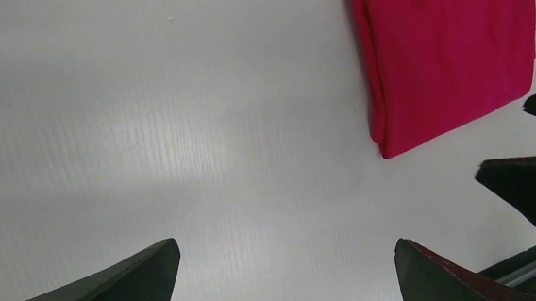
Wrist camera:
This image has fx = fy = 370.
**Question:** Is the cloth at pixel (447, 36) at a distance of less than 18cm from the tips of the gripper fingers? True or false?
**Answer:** false

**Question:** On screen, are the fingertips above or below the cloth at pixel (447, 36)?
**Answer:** below

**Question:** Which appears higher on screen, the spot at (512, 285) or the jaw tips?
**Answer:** the jaw tips

